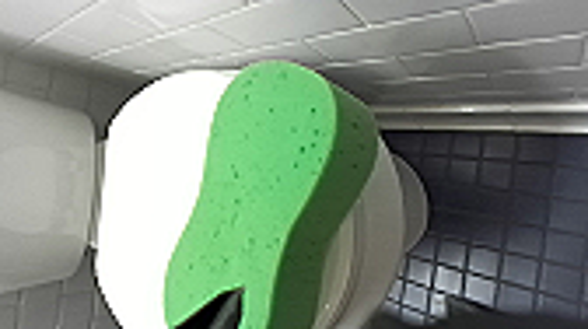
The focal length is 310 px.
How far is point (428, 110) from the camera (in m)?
0.52
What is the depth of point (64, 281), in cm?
73.9
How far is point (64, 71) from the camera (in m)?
0.69
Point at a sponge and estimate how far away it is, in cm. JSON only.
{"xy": [292, 138], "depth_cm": 19.0}
